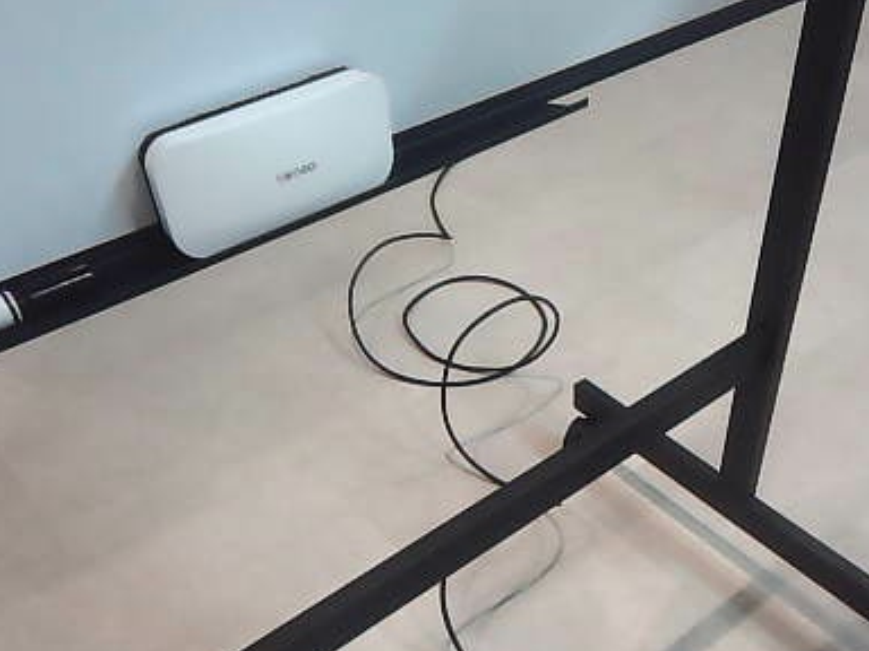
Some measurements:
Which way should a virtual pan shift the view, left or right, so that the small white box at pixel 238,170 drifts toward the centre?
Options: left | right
left
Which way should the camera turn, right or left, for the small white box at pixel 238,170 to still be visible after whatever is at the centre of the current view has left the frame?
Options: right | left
left
